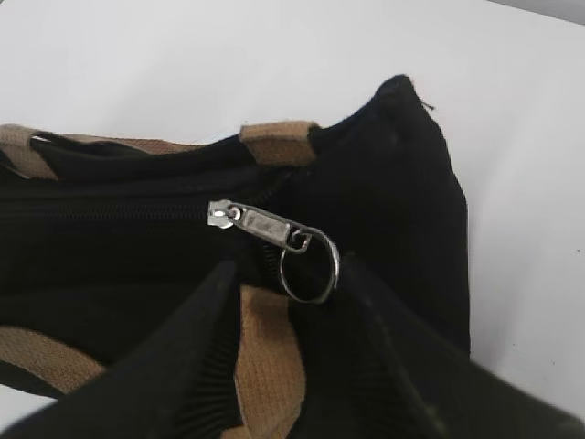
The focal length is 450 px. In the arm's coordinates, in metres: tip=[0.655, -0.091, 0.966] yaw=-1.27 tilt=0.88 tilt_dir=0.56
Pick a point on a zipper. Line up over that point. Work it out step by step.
Zipper: pixel (110, 208)
Spot straight below the gripper: (296, 301)
Gap right in the image ≈ -0.057 m
Gap up in the image ≈ 0.030 m
Image right, in the arm's axes = (cos(yaw), sin(yaw)) = (cos(-1.27), sin(-1.27)) = (0.296, -0.955)
Image up, in the arm's axes = (-sin(yaw), cos(yaw)) = (0.955, 0.296)
Move = gap right × image right + gap up × image up = -0.057 × (0.296, -0.955) + 0.030 × (0.955, 0.296) = (0.012, 0.063) m
New position = tip + move = (0.655, -0.091) + (0.012, 0.063) = (0.667, -0.028) m
Distance to move = √(0.012² + 0.063²) = 0.064 m
Lined up already (within 0.02 m)? 0.064 ≥ 0.02, so no
